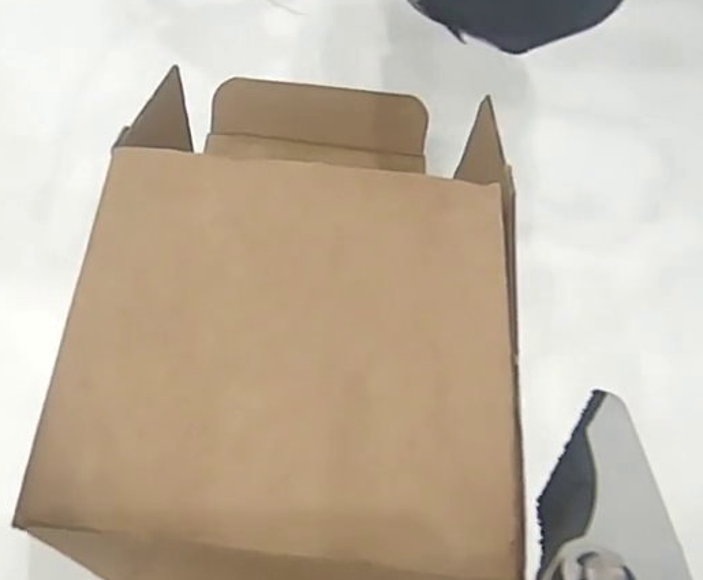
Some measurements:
what depth is the point at (33, 306) at
Tell me briefly.
Roughly 20.2 centimeters from the viewpoint.
Give me the range from the camera to the point at (493, 74). Tell me briefly.
Depth: 28.4 centimeters.
Could you check which is nearer to the camera, the point at (184, 314) or the point at (370, 10)? Tell me briefly.
The point at (184, 314) is nearer.
Give the depth of the point at (687, 48) relative to the camera. Tell me briefly.
Depth: 30.8 centimeters.
What depth does the camera see the point at (653, 202) at? Tell me briefly.
Maybe 25.8 centimeters.
